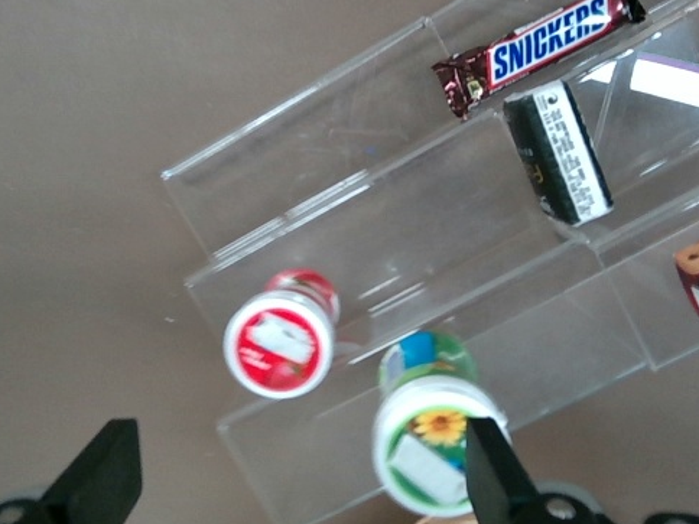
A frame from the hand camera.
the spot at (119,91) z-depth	44cm
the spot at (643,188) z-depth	40cm
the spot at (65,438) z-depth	50cm
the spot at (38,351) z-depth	49cm
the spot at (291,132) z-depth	43cm
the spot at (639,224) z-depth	29cm
